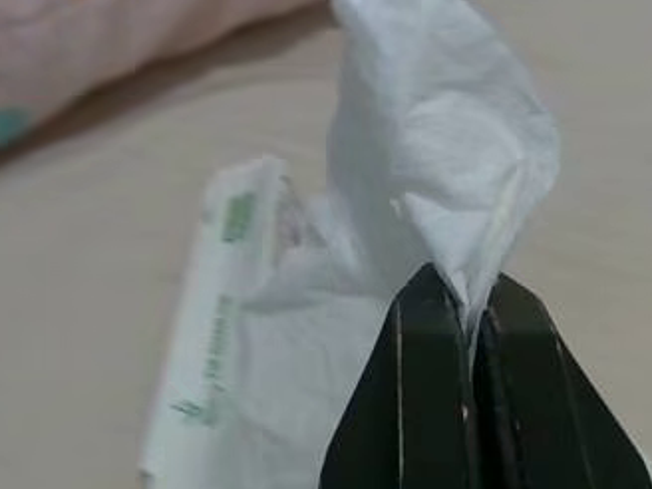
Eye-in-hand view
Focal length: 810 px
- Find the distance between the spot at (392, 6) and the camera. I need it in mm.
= 115
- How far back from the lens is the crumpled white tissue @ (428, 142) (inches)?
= 4.2
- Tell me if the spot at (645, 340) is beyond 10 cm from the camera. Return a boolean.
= True
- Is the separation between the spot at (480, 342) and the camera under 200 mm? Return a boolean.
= True
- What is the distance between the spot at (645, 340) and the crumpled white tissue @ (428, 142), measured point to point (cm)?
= 22.6
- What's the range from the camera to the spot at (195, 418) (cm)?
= 24.2
